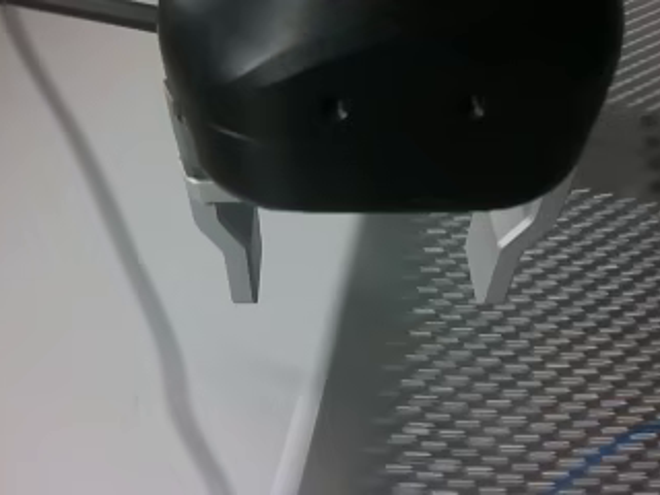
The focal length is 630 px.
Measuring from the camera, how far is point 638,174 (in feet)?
1.90

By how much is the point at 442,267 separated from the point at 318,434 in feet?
0.56

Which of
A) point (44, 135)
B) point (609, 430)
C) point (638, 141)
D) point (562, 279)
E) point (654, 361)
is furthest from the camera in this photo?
point (638, 141)

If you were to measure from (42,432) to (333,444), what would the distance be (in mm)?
182

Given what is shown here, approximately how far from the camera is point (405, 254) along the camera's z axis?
0.50 metres

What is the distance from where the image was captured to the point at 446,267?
1.622 ft

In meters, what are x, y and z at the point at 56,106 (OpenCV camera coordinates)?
(-0.246, -0.127, 0.567)

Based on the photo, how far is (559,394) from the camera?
43.7 centimetres

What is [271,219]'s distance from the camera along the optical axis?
20.02 inches

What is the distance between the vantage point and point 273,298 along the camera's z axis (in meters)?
0.46

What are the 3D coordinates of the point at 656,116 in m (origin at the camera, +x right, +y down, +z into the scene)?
(0.322, -0.129, 0.632)

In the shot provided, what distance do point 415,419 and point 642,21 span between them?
574mm

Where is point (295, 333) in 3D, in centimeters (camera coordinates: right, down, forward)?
(-2.4, 6.1, 44.6)

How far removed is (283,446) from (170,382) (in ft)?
0.29

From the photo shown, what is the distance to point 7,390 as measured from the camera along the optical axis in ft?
1.31

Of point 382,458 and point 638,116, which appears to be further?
point 638,116

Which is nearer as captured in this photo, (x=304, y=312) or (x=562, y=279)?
(x=304, y=312)

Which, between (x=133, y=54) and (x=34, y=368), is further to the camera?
(x=133, y=54)

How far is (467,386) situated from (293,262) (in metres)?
0.16

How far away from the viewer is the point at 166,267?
1.538ft

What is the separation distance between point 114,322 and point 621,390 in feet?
1.18

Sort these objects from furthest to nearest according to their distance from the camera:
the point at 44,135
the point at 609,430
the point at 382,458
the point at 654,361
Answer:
the point at 44,135 > the point at 654,361 > the point at 609,430 > the point at 382,458

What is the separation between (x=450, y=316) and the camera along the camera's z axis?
46.7 centimetres
